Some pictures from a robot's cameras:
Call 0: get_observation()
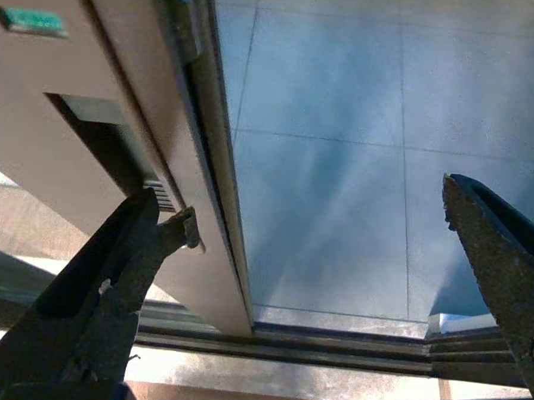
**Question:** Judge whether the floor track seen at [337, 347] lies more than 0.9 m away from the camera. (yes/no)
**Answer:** yes

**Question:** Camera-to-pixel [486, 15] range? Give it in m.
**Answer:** 1.61 m

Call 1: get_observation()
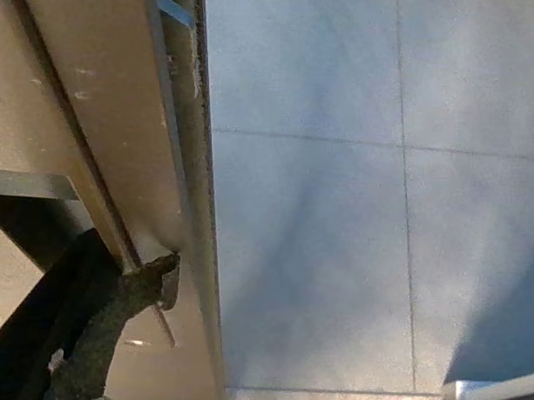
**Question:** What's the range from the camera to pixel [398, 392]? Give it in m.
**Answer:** 1.18 m

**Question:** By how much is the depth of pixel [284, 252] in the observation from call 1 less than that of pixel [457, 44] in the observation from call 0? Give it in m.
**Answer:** 0.27 m

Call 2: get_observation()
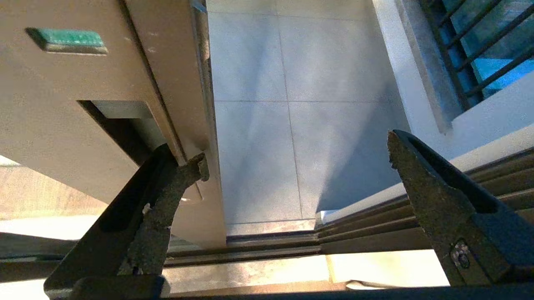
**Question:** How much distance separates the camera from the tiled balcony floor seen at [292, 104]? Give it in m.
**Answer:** 1.41 m

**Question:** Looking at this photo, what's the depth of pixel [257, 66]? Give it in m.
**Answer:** 1.46 m

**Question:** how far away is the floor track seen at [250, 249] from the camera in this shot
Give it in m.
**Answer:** 1.13 m

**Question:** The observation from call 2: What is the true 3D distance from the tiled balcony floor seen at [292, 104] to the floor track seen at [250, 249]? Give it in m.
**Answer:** 0.75 m

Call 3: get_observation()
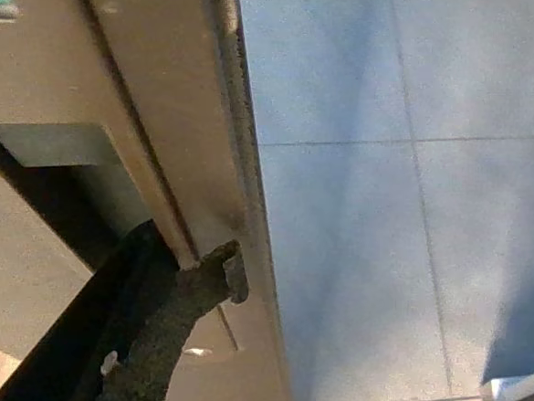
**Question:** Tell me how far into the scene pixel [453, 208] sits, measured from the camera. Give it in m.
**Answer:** 1.31 m

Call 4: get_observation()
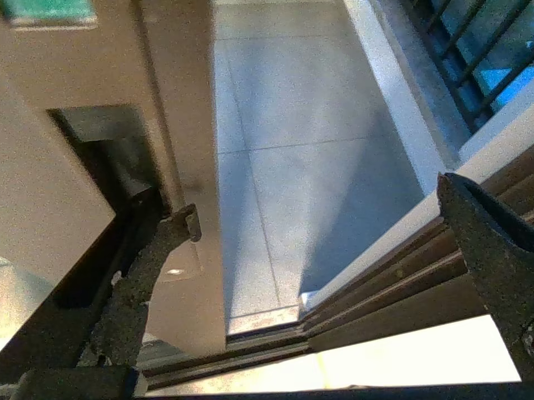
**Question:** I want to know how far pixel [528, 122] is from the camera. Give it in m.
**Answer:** 0.29 m

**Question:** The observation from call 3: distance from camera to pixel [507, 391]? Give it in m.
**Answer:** 1.02 m

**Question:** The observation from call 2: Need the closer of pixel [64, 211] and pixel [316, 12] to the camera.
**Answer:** pixel [64, 211]

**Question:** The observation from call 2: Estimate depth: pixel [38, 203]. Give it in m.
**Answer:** 1.09 m

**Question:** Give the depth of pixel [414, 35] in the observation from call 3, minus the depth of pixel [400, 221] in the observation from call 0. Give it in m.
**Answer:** 0.21 m

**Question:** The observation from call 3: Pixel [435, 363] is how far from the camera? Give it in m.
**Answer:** 1.17 m

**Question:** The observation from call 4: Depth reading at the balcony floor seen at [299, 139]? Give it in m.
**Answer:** 1.45 m

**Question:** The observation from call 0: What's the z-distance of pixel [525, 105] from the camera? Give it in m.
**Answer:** 1.46 m

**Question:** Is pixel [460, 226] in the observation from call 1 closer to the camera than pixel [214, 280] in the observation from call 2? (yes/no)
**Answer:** no

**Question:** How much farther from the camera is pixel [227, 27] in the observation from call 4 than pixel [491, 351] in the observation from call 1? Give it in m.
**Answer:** 0.41 m

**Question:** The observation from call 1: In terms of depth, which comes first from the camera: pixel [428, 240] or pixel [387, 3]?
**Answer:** pixel [428, 240]

